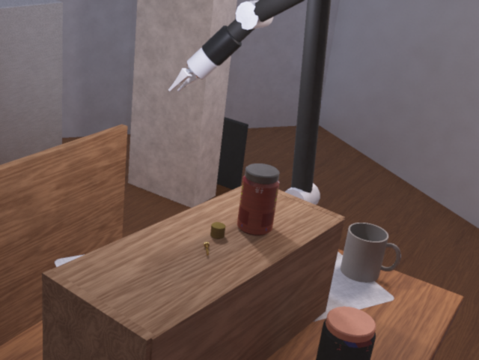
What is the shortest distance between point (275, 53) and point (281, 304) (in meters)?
3.756

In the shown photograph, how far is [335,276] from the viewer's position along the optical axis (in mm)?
1439

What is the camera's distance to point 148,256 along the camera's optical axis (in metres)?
1.020

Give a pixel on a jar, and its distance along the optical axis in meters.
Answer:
(346, 335), 1.017 meters

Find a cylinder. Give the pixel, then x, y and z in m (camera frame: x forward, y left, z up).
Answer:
[218,230], at (1.090, 0.036, -0.085)

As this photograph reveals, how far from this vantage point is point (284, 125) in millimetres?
5002

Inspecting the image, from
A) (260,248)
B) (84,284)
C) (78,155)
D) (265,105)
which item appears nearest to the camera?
(84,284)

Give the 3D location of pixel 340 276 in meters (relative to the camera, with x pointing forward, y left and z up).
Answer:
(1.441, -0.227, -0.215)

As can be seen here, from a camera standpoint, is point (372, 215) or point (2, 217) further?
point (372, 215)

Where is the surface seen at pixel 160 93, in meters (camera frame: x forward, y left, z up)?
(3.413, 0.418, 0.458)

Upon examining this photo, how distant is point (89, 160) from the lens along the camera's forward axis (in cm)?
171.2

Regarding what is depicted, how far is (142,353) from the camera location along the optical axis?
845 mm

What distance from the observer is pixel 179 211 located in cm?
349.1

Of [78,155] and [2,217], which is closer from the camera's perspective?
[2,217]

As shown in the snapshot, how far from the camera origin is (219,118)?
347.7 cm

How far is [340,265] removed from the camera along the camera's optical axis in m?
1.470

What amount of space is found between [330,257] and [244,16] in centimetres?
61.9

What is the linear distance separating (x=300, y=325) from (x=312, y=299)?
0.179 ft

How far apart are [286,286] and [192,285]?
0.217 m
